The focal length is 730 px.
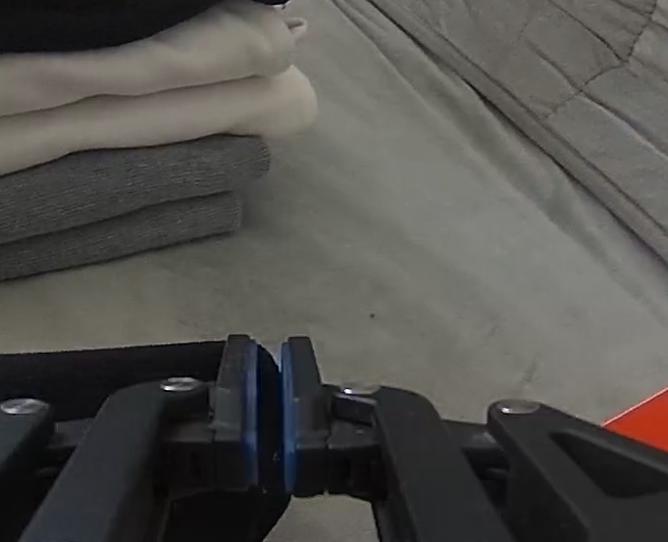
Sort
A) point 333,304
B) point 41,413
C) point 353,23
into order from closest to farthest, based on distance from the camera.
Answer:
point 41,413
point 333,304
point 353,23

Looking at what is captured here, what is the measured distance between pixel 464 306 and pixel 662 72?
0.644 ft

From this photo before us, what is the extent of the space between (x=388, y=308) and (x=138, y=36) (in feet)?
0.459

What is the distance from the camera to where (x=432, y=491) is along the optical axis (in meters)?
0.072

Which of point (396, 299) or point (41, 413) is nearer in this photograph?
point (41, 413)

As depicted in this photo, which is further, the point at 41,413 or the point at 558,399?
the point at 558,399

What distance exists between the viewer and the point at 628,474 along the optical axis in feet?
0.256

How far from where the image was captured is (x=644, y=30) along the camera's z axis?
0.379 metres

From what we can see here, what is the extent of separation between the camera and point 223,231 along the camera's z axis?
0.294m

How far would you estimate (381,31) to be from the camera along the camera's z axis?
467 millimetres

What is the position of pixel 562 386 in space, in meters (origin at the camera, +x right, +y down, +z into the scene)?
(0.091, 0.048, 0.281)

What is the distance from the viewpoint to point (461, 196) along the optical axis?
14.22 inches

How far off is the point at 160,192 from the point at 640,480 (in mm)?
219

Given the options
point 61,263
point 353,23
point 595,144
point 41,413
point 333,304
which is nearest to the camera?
point 41,413

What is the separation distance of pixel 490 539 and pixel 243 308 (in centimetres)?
20.8

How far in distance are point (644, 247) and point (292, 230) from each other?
0.618 feet

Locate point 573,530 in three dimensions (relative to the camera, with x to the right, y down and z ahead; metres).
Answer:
(0.024, 0.026, 0.067)

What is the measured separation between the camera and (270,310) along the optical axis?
269 millimetres

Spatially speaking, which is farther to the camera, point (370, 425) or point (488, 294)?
point (488, 294)

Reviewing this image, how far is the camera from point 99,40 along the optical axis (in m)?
0.218

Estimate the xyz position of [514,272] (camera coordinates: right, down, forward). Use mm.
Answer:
(82, 2, 326)

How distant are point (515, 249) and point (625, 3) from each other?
17.3cm

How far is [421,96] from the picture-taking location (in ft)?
1.390
